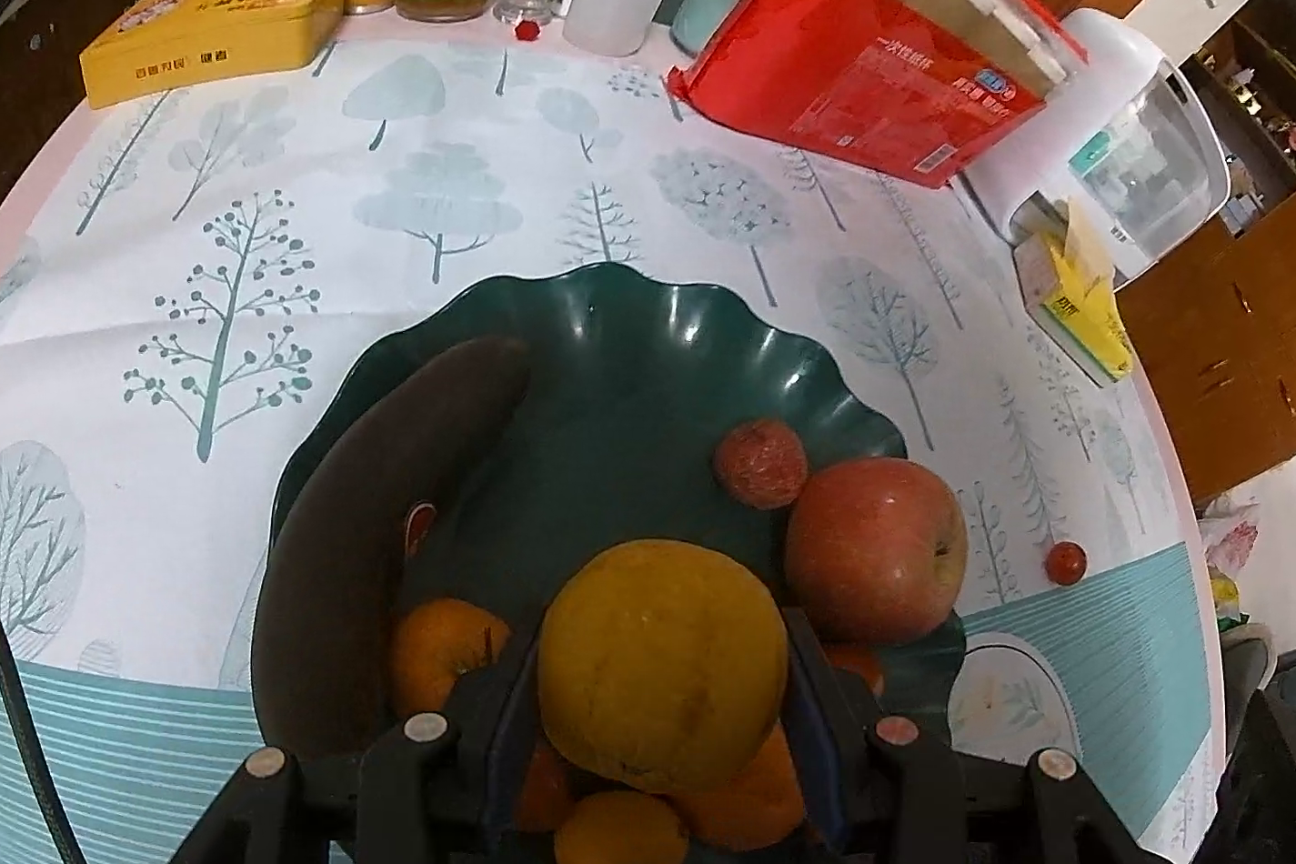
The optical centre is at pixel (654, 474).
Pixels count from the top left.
In the camera's frame, with x right, y down, z forward, what is the (x, y, z) position of the apple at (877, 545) in inches?
(2.6, 0.7, 6.2)
